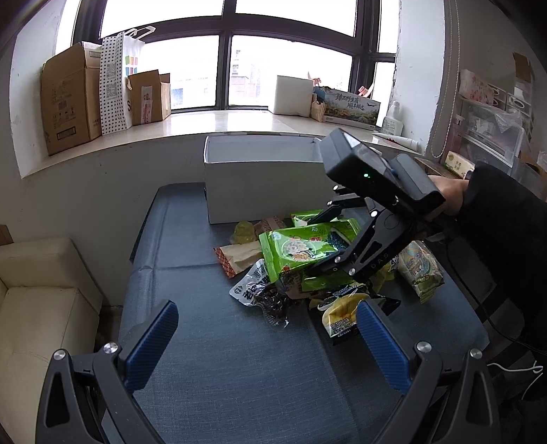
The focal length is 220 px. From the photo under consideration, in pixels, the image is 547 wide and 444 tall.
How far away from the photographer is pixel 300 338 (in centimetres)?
22.9

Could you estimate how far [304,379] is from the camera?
18.6cm

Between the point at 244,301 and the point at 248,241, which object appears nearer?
the point at 244,301

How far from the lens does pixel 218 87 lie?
2.827ft

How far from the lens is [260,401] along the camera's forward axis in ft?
0.534

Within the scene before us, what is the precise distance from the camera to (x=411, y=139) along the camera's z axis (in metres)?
0.706

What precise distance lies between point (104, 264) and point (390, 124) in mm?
1272

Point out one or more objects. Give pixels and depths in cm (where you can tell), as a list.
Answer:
- cream sofa (34, 304)
- blue-covered table (220, 347): 21.0 cm
- yellow packet (342, 315): 20.7 cm
- pale packet (418, 269): 26.8 cm
- open white box (259, 185): 37.4 cm

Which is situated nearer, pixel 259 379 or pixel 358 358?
pixel 259 379

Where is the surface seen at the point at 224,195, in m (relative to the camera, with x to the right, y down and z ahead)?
(-0.084, -0.047, 0.368)

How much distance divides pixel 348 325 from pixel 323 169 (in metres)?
0.279

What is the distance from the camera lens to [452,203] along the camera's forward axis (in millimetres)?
157

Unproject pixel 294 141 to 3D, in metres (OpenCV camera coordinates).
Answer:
(0.057, -0.215, 0.547)

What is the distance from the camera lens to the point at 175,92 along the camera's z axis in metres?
0.829

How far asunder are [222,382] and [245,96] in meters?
1.118

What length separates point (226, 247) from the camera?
0.326 meters

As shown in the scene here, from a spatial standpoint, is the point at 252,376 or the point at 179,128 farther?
the point at 179,128

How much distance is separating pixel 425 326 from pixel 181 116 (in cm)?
98.9
